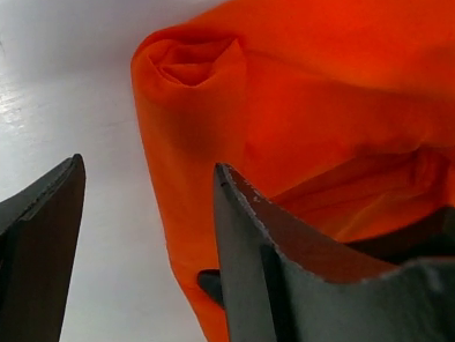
The approach-axis offset between the TCP and the orange cloth seen at 360,84 is 8 centimeters.
The TCP must translate sideways to align with the orange cloth seen at 360,84, by 10 centimeters to the right.
